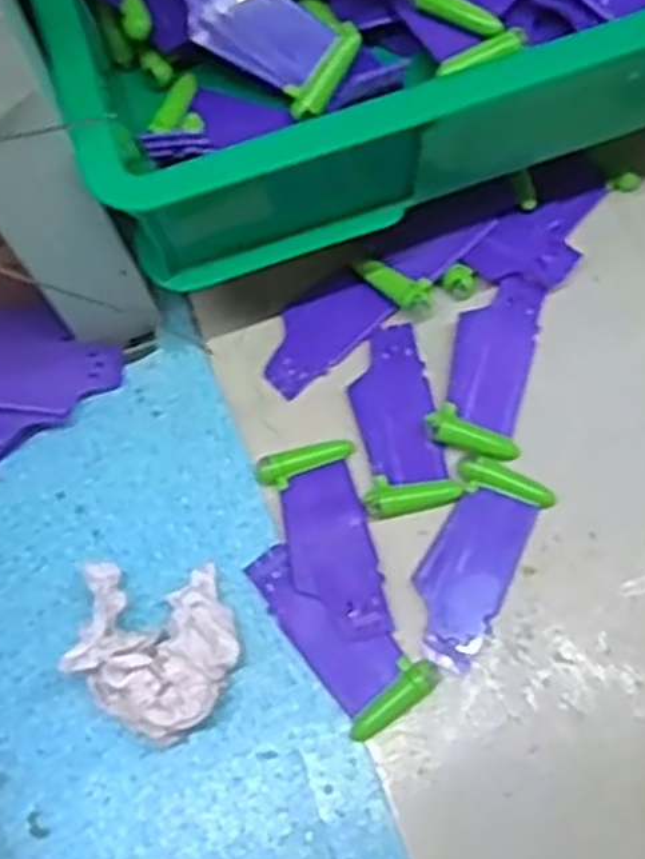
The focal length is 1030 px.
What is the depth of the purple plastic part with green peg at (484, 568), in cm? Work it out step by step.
Edge pixels: (520, 472), (427, 651)
True size ≈ 8.8 cm
Size in pixels = √((520 − 427)² + (651 − 472)²) = 202 px
Depth = focal length × true size / size in pixels = 1030 × 8.8 / 202 = 44.9 cm
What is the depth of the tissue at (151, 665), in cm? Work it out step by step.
Edge pixels: (195, 569), (194, 730)
True size ≈ 6.8 cm
Size in pixels = √((195 − 194)² + (730 − 569)²) = 161 px
Depth = focal length × true size / size in pixels = 1030 × 6.8 / 161 = 43.5 cm
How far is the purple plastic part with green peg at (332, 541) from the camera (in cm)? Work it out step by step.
Edge pixels: (301, 446), (346, 637)
True size ≈ 8.7 cm
Size in pixels = √((346 − 301)² + (637 − 446)²) = 196 px
Depth = focal length × true size / size in pixels = 1030 × 8.7 / 196 = 45.7 cm
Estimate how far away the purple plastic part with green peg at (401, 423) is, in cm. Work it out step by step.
Edge pixels: (376, 331), (438, 507)
True size ≈ 8.6 cm
Size in pixels = √((438 − 376)² + (507 − 331)²) = 187 px
Depth = focal length × true size / size in pixels = 1030 × 8.6 / 187 = 47.4 cm
